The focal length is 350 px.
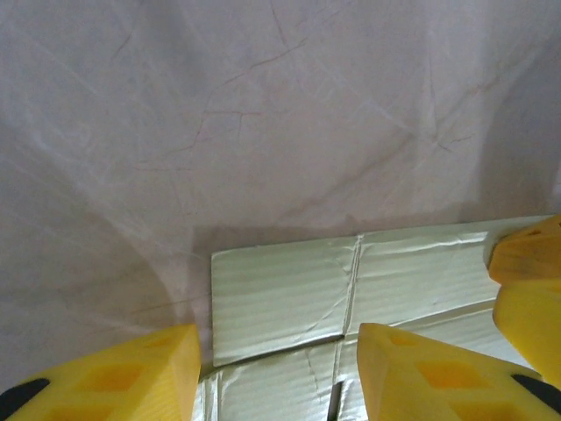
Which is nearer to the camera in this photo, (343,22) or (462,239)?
(343,22)

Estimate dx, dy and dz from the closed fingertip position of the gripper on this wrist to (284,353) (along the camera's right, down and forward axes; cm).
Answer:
(0.2, 1.0, 1.8)

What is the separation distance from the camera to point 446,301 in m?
0.132

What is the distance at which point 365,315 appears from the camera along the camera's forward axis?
118 mm

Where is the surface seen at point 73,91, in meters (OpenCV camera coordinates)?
(-0.040, -0.024, 0.067)

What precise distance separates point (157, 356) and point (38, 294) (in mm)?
32

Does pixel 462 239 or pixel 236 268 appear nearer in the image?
pixel 236 268

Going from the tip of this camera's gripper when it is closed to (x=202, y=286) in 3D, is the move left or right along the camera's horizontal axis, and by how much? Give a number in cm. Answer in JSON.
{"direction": "left", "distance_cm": 2.0}

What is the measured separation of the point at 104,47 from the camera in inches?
2.64

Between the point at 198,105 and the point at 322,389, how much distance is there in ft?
0.344

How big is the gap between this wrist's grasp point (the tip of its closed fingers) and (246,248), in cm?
2.7

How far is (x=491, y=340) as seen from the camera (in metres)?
0.153

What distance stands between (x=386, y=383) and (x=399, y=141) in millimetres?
64

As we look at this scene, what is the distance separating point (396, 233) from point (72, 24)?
0.100 meters

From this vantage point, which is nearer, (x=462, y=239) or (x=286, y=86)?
(x=286, y=86)

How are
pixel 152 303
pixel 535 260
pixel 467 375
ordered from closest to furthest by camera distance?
pixel 467 375 → pixel 152 303 → pixel 535 260

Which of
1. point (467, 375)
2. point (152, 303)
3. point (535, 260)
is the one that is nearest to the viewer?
point (467, 375)

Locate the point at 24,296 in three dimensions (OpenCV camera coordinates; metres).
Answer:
(-0.057, 0.019, 0.077)

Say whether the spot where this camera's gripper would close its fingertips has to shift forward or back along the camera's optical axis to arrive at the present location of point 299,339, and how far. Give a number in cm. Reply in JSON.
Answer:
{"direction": "forward", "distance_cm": 1.8}

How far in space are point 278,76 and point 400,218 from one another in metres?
0.059

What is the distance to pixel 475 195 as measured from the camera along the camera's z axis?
118 mm

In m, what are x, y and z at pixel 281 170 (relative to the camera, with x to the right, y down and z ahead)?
(0.002, -0.011, 0.089)

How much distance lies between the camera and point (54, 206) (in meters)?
0.073

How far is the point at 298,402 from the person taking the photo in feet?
0.395

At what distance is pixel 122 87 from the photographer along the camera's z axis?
2.77 inches

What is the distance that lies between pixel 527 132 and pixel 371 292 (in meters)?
0.077

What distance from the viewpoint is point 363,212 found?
10.3 cm
